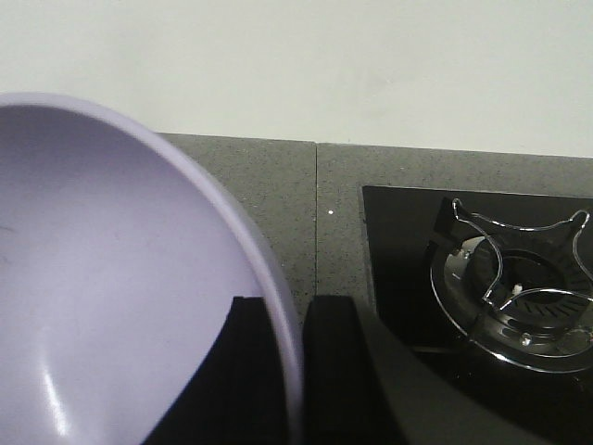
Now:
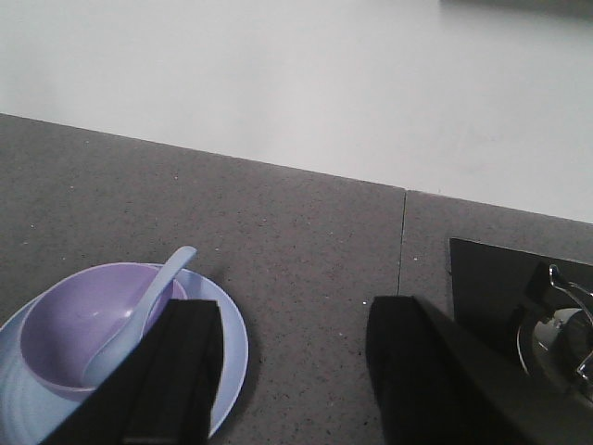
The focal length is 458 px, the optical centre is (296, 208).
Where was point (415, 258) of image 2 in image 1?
[330, 211]
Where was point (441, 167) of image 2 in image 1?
[347, 116]
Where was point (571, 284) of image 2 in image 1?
[474, 215]
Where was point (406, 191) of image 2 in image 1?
[316, 144]
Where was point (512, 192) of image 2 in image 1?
[417, 132]
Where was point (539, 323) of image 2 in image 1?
[450, 255]
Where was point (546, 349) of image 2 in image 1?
[458, 278]
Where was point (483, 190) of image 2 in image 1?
[389, 134]
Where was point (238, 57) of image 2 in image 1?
[114, 19]
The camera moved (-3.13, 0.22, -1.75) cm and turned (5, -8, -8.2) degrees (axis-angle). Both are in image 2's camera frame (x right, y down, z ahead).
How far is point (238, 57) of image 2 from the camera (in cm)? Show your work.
Same point in image 1: (114, 19)
Lens distortion: small
Without the rotation = (114, 19) rotated by (-5, 8, 8.2) degrees = (213, 53)
Shift in x = 213 - 238 = -25 px
Pixels from centre = 213 - 296 = -83 px
Depth = (focal length * move right - pixels from centre * move ahead) / shift = (458 * (-3.13) - (-83) * (-1.75)) / (-25) = (-1433.54 - 145.25) / (-25) = -1578.79 / (-25) = 63.2 cm
